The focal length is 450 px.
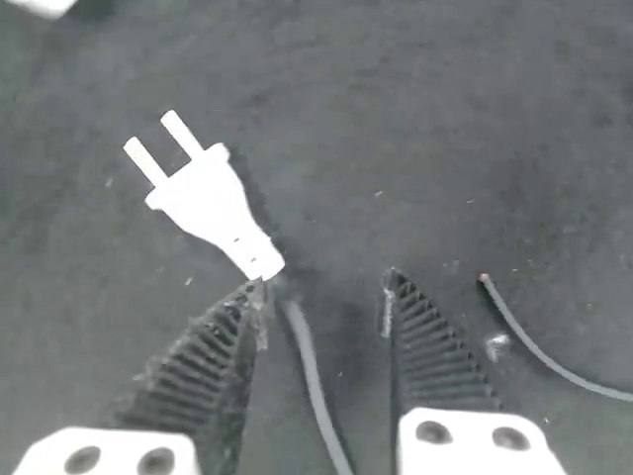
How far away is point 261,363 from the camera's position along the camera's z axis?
15.1cm

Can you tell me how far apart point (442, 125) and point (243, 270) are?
7.7cm

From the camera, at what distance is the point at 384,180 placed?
0.464 ft

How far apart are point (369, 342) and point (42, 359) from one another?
105mm

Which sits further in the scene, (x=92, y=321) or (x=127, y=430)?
(x=92, y=321)

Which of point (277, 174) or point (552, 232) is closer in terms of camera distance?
point (277, 174)

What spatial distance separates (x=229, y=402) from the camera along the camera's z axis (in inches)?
3.68

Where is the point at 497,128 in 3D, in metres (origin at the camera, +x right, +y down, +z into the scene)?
(0.059, -0.033, 0.143)

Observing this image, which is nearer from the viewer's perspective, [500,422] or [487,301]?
[500,422]

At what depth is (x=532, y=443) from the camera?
0.07 meters

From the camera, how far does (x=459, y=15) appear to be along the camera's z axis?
0.13 metres

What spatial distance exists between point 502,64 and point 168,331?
0.13 meters

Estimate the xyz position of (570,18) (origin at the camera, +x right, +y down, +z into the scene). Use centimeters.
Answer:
(7.9, -6.5, 13.8)

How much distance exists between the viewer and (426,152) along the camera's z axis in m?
0.14

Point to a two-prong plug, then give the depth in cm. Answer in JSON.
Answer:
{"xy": [206, 208], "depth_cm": 13.3}

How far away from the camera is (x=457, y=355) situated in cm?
9.5

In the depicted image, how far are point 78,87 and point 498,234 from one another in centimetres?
13.6

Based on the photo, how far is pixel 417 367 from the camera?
0.09m
